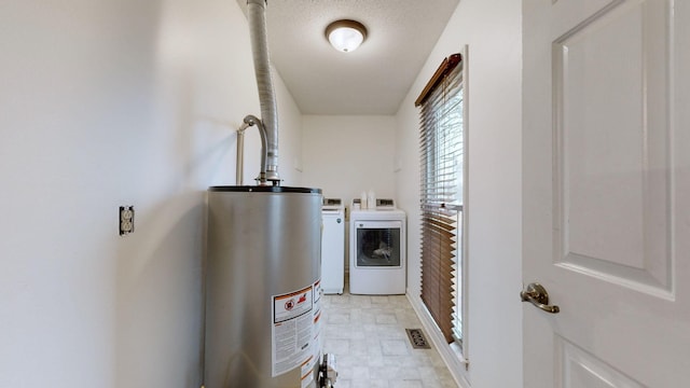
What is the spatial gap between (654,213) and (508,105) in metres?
0.76

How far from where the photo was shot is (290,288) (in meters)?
0.98

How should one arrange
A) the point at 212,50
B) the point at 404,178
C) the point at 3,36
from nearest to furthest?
the point at 3,36
the point at 212,50
the point at 404,178

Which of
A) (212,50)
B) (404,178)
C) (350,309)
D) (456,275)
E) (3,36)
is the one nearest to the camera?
(3,36)

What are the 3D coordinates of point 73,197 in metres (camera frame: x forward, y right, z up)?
(0.62, -0.67, -0.01)

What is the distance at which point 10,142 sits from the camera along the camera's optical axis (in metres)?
0.50

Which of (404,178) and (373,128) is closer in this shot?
(404,178)

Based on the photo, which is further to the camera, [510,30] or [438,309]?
[438,309]

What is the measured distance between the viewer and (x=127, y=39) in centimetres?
78

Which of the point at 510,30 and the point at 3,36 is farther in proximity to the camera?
the point at 510,30

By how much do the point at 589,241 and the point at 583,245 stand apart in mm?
17

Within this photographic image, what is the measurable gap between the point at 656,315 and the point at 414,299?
2359mm

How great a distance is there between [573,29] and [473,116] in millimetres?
775

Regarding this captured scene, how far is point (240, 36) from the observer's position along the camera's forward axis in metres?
1.60

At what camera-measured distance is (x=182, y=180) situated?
1.05 metres

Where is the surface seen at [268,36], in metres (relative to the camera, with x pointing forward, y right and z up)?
(1.88, -0.57, 1.18)

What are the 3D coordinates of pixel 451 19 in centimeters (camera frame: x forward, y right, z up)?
(167, 71, 116)

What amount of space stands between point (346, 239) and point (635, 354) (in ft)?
10.8

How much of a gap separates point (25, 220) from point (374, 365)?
1.88 m

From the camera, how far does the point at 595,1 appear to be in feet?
1.88

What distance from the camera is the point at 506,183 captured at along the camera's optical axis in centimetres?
110

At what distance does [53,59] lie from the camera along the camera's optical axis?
577 mm

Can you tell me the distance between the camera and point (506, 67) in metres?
1.10
